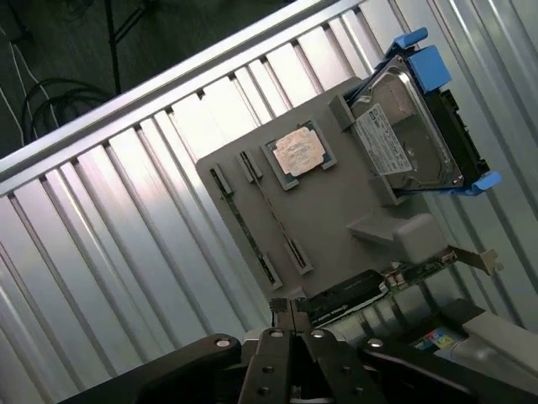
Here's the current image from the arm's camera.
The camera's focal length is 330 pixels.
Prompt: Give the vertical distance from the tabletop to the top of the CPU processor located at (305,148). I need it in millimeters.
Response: 24 millimeters

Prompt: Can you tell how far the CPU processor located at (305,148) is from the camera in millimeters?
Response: 349 millimeters

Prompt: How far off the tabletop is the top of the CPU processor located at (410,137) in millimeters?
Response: 156 millimeters

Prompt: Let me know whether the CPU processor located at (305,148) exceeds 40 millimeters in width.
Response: yes

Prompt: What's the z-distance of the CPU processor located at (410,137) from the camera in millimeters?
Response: 247 millimeters

